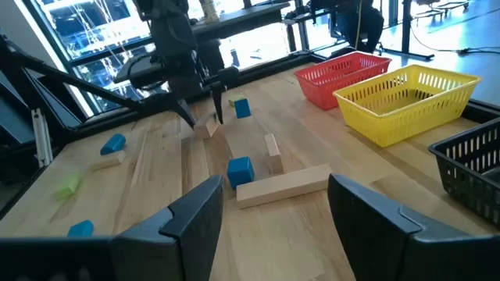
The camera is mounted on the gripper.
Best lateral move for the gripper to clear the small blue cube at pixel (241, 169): right.
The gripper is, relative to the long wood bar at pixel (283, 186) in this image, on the left.
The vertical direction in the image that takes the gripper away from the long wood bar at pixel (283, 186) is up.
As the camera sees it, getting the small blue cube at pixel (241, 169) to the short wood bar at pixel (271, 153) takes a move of 40 millimeters to the right, 20 millimeters up and 18 millimeters forward.
